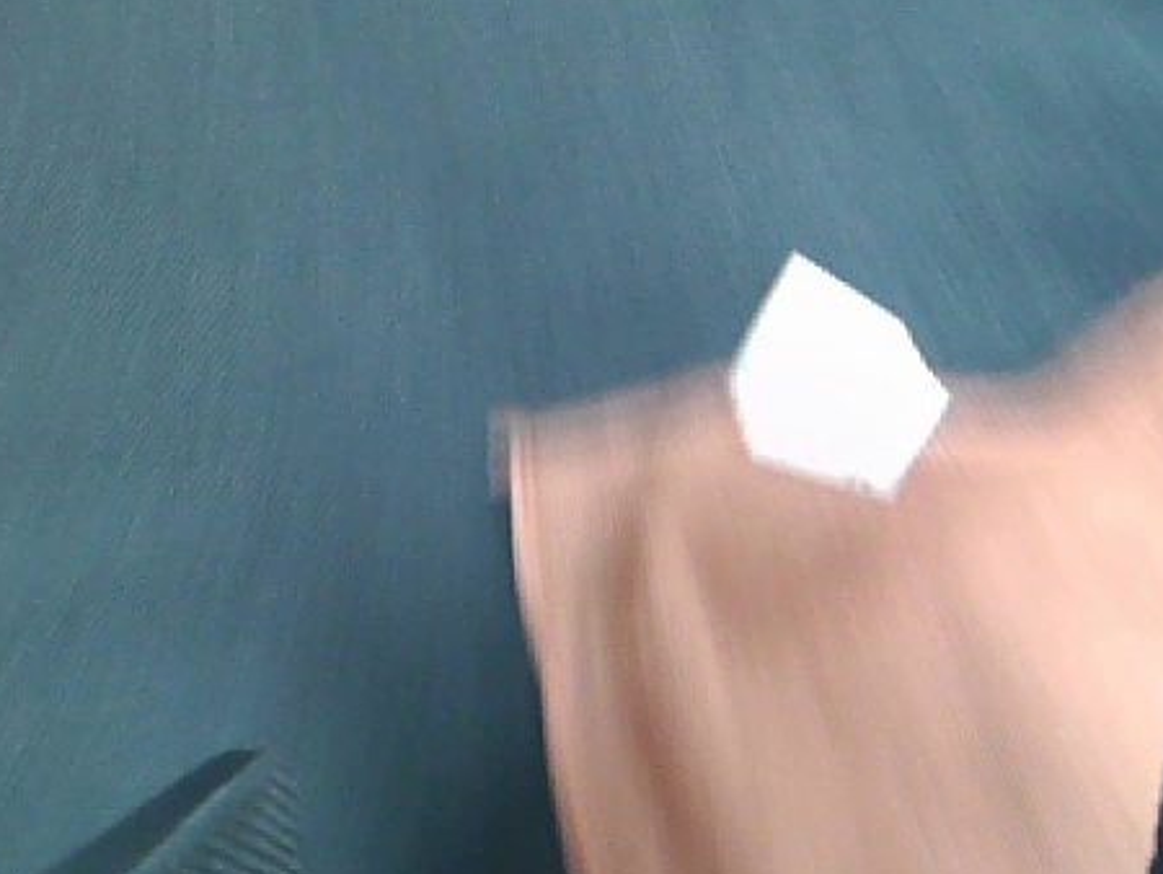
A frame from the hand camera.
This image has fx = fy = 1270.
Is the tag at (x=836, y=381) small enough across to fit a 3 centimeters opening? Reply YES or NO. NO
